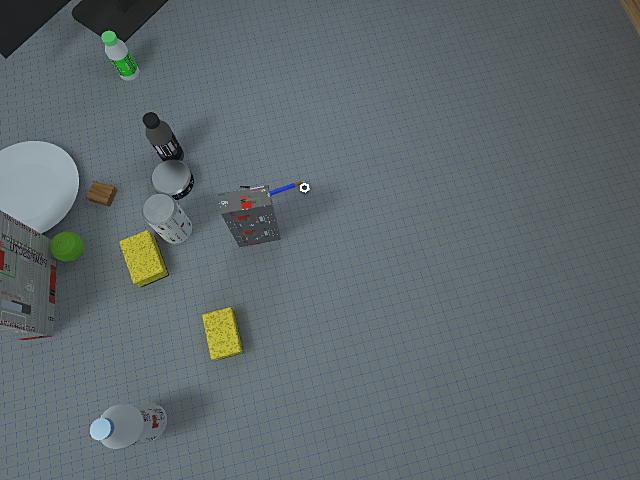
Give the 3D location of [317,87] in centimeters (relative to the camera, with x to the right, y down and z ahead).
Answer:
(-0.6, -35.7, 111.9)

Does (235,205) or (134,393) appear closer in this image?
(235,205)

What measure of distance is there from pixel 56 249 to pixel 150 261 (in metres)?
0.185

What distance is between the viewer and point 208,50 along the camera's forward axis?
1152 millimetres

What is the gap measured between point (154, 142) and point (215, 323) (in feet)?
1.254

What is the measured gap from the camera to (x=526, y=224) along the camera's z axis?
101.2 cm

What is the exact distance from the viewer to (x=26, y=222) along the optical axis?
100.9 centimetres

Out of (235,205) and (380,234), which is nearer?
(235,205)

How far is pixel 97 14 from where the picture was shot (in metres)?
1.174

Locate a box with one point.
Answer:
[250, 215]

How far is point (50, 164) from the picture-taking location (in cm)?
105.1

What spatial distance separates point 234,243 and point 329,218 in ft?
0.679

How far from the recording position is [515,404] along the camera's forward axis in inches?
35.46

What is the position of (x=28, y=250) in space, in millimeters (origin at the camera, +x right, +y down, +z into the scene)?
(-544, 20, 892)

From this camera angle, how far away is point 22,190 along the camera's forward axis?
1.034 meters

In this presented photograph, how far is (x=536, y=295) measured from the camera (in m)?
0.965

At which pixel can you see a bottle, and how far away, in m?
(120, 56), 1.051 m

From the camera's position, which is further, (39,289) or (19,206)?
(19,206)

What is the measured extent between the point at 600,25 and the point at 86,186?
4.175 ft
